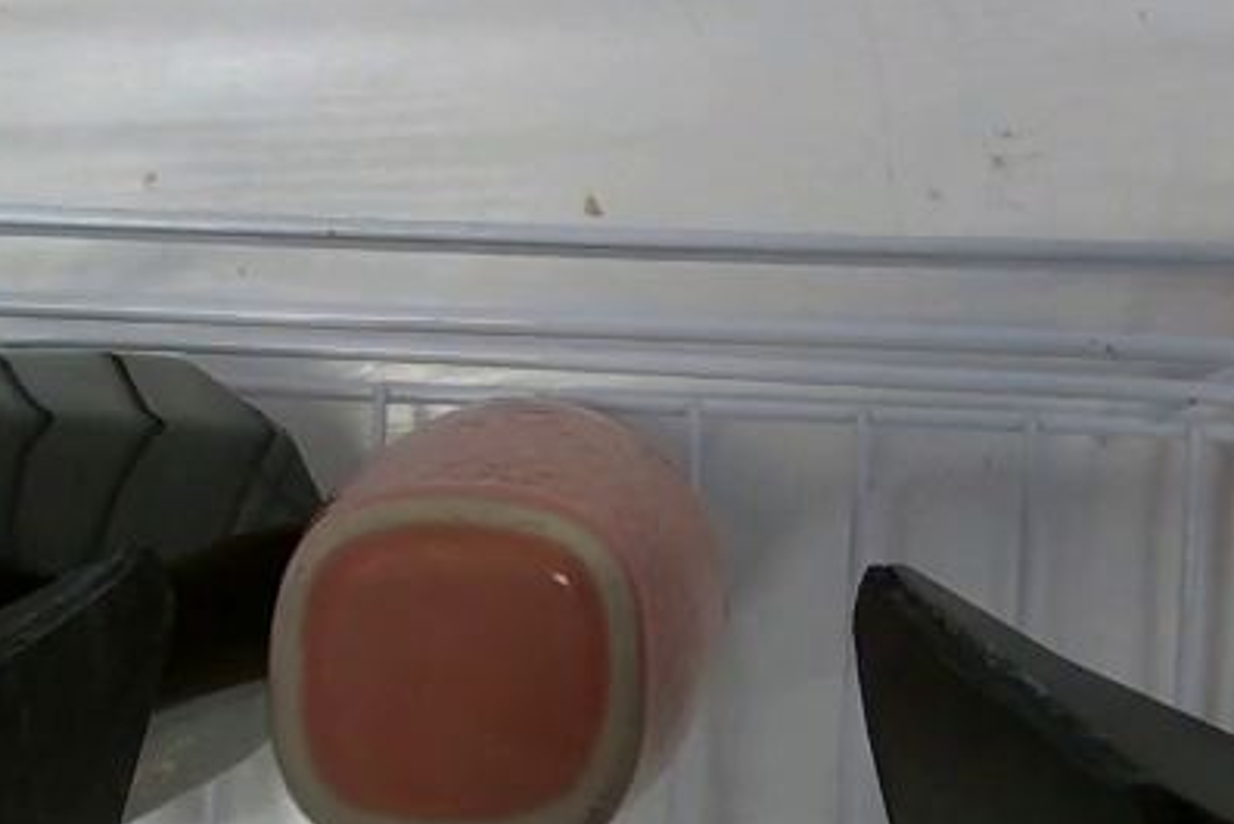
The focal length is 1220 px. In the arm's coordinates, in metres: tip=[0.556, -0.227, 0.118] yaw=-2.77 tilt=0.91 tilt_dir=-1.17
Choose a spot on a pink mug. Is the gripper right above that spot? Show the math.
Pink mug: pixel (501, 607)
Where the gripper would land: (507, 588)
Gap right in the picture ≈ 0.001 m
Gap up in the picture ≈ -0.001 m
Picture right, in the arm's axes = (cos(yaw), sin(yaw)) = (cos(-2.77), sin(-2.77)) = (-0.932, -0.363)
Picture up, in the arm's axes = (-sin(yaw), cos(yaw)) = (0.363, -0.932)
Move = gap right × picture right + gap up × picture up = 0.001 × (-0.932, -0.363) + (-0.001) × (0.363, -0.932) = (-0.001, 0.001) m
Goal = tip + move = (0.556, -0.227) + (-0.001, 0.001) = (0.555, -0.226) m
Distance to move = √((-0.001)² + 0.001²) = 0.001 m
Lined up (within 0.02 m)? 0.001 < 0.02, so yes
